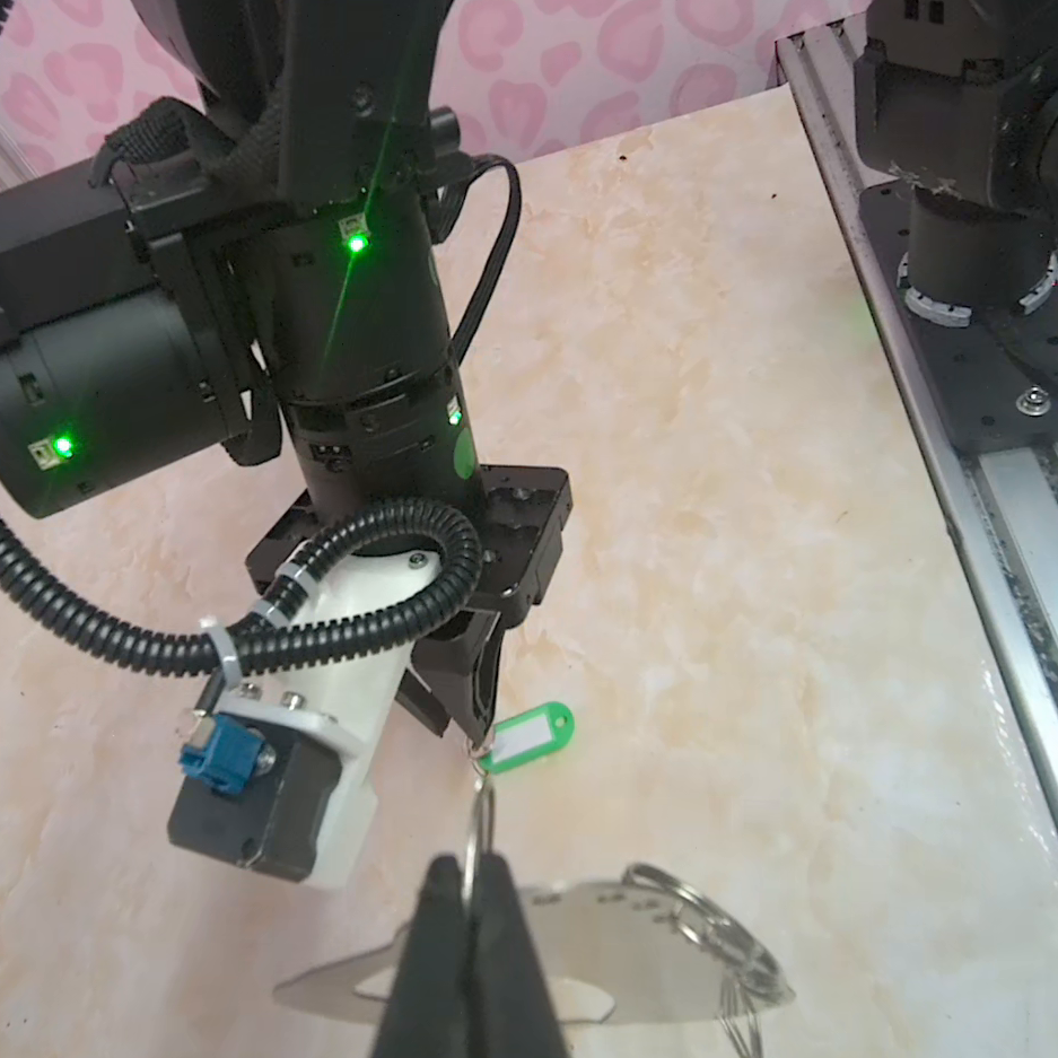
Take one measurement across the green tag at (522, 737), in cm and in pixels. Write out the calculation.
Actual size ~ 4.1 cm
Edge pixels: (490, 750), (573, 719)
Size in pixels = sqrt((573 - 490)**2 + (750 - 719)**2) = 89 px
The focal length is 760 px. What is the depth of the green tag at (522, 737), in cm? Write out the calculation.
Depth = focal length * actual size / size in pixels = 760 * 4.1 / 89 = 35.0 cm
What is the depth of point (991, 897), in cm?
26.2
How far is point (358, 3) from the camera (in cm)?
15.2
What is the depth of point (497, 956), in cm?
7.5
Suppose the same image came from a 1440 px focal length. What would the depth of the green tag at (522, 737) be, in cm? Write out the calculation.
Depth = focal length * actual size / size in pixels = 1440 * 4.1 / 89 = 66.3 cm
